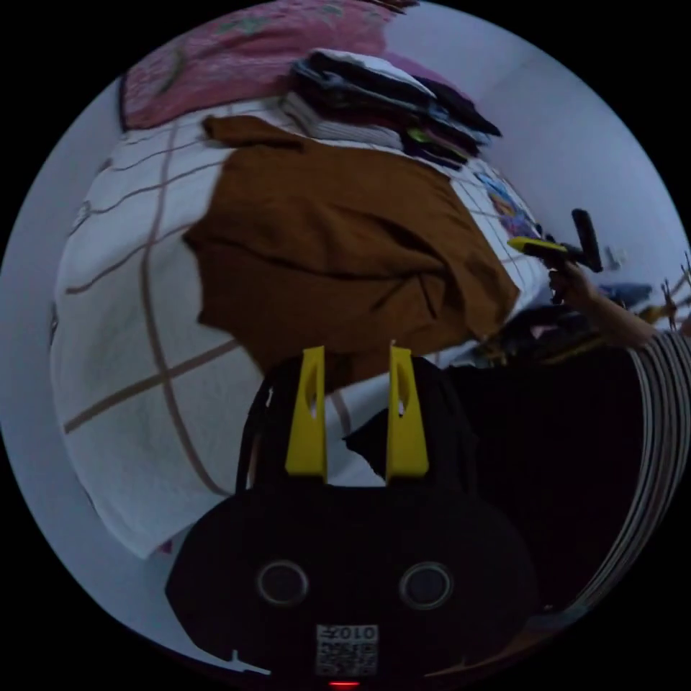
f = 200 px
Q: How far is the spot at <391, 266> to the spot at <199, 221>? (Unit: cm) Answer in JSON.
A: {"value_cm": 27.7}
Q: For this image, determine the depth of the spot at <199, 221>. (Unit: cm) Answer in JSON.
A: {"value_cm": 19.4}
Q: which one is more distant the spot at <192, 454> or the spot at <316, 201>
Answer in JSON.
A: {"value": "spot at <316, 201>"}
Q: Along the viewing direction, how far away is the spot at <391, 266>? (Unit: cm) Answer in JSON.
A: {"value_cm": 25.6}
Q: quick q: the spot at <370, 358> under 37 centimetres from the cam? Answer in JSON.
A: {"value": true}
Q: Looking at this photo, what's the depth of the spot at <241, 278>? (Unit: cm) Answer in JSON.
A: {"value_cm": 20.7}
Q: Checking: how far is the spot at <195, 221> from my camera right now? (Unit: cm) Answer in JSON.
A: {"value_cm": 19.5}
